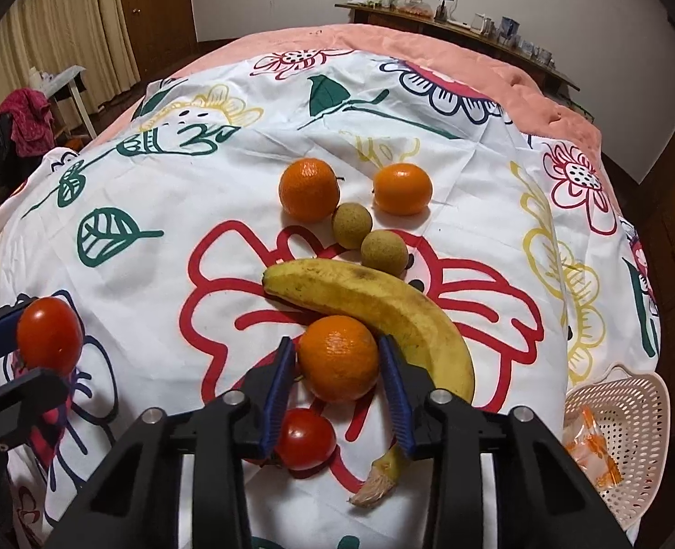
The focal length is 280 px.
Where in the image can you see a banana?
(376, 304)

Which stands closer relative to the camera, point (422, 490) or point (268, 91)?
point (422, 490)

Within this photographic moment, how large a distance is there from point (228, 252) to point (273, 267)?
0.103 feet

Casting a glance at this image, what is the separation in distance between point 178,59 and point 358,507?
4.115m

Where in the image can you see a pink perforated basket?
(641,409)

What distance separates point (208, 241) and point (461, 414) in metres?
0.150

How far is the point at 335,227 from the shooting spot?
168 mm

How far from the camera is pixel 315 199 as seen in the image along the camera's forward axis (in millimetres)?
159

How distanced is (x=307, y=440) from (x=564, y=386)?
152 millimetres

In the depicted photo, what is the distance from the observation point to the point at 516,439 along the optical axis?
55mm

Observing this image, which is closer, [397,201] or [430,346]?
[430,346]

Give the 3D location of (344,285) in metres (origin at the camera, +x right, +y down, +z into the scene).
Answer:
(0.003, 0.005, 0.133)

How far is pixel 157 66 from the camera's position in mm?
2106

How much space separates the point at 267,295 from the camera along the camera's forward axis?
148mm

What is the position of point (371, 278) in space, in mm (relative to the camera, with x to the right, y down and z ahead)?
(16, 2, 136)

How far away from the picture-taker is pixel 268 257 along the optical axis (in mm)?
159

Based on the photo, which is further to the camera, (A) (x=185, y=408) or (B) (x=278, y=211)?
(B) (x=278, y=211)

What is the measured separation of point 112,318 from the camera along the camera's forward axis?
0.111 metres

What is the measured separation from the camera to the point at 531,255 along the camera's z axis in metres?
0.158

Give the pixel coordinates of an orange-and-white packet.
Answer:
[591, 451]
